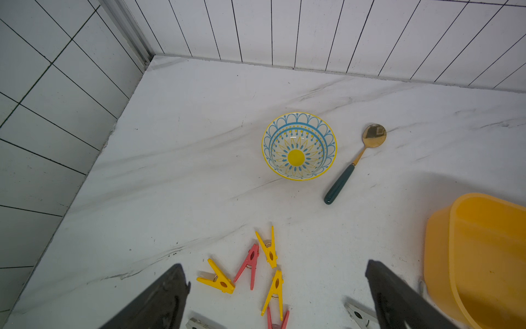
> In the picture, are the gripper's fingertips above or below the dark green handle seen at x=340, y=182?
Below
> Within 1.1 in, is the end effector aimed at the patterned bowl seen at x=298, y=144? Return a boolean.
False
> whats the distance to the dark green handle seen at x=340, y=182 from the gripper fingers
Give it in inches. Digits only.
9.9
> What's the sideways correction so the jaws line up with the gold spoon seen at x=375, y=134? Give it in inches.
7.8 right
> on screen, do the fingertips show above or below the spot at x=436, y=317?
Above
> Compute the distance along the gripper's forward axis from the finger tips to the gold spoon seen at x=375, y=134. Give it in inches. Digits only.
10.6
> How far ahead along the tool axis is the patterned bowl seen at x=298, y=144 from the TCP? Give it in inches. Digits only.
10.3
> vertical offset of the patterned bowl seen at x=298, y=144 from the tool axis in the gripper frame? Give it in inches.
1.4 down
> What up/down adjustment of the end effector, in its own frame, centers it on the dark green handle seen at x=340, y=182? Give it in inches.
3.1 down
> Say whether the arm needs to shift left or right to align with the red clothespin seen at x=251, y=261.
left
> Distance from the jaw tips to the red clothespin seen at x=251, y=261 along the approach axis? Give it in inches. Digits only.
4.7
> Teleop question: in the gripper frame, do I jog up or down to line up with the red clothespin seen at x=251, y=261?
down
